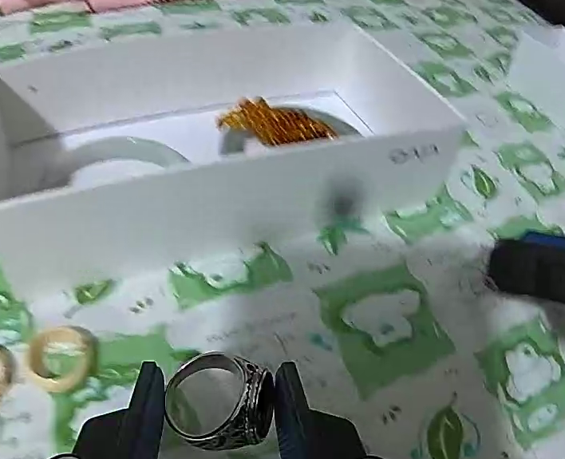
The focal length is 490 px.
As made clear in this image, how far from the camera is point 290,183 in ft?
0.565

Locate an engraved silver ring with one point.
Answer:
(222,410)

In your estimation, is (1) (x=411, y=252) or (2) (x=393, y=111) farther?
(2) (x=393, y=111)

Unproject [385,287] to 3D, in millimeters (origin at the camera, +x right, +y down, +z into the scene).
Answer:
(39, 22, 183)

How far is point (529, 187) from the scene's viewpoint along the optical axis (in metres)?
0.245

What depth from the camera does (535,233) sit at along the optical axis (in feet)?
0.579

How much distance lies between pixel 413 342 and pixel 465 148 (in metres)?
0.136

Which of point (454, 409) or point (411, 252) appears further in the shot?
point (411, 252)

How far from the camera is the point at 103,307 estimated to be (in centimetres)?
15.8

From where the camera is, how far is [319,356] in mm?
159

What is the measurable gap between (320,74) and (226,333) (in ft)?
0.533

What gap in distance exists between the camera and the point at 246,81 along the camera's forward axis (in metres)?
0.245

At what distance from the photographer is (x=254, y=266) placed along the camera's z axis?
7.14 inches

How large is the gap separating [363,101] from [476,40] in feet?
0.680

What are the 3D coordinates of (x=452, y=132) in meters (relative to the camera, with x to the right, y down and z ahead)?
(0.071, -0.040, 0.194)

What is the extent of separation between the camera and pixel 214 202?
0.531 ft

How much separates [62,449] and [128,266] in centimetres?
6.8
